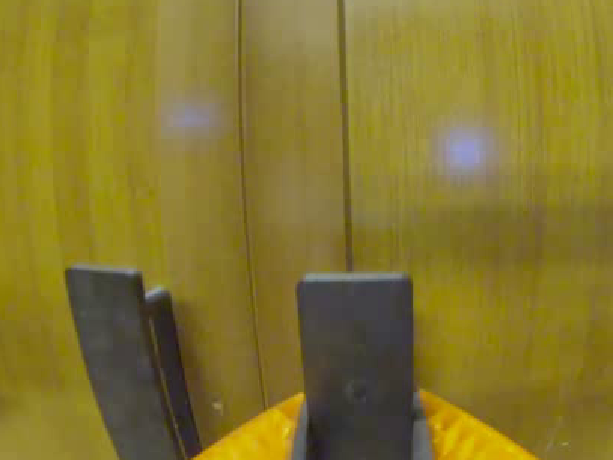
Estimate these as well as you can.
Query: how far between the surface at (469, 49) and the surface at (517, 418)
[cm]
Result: Around 14.6 centimetres.
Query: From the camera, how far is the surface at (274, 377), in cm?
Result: Around 16.0 centimetres.
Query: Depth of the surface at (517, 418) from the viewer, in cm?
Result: Around 15.2 centimetres.
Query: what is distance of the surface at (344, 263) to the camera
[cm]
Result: Around 14.8 centimetres.
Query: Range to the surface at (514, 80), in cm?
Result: Around 12.9 centimetres.
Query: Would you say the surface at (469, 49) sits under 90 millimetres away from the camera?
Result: No.
